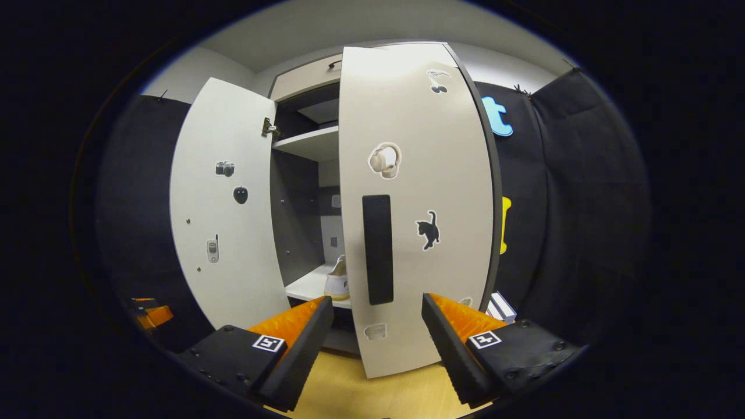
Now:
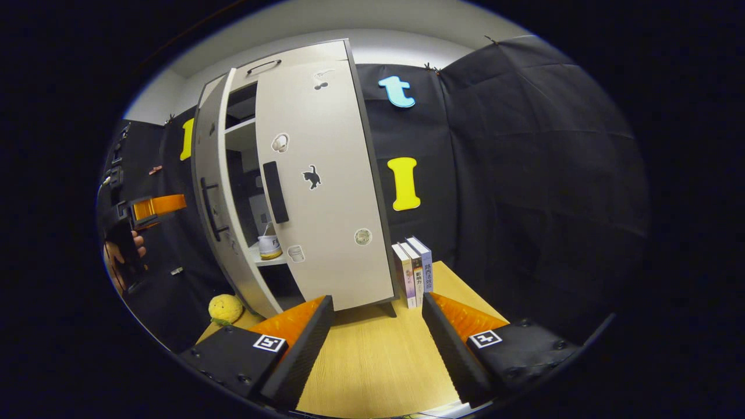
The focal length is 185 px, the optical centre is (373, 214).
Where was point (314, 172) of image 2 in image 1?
[433, 223]
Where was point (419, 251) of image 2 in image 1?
[503, 313]
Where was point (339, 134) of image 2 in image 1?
[467, 170]
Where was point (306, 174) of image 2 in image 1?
[421, 225]
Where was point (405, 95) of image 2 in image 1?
[503, 120]
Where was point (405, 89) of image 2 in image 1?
[501, 114]
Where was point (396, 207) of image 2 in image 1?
hidden
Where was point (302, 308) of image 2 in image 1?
on the gripper
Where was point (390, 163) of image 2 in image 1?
hidden
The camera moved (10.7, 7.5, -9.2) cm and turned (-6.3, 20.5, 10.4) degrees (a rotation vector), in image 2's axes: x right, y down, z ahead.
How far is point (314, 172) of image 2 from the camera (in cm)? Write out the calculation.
In image 1: (433, 223)
Lens distortion: too large to triangulate
Depth by eye ≈ 36.8 cm
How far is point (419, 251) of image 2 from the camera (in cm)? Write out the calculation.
In image 1: (503, 313)
Lens distortion: too large to triangulate
Depth by eye ≈ 54.6 cm
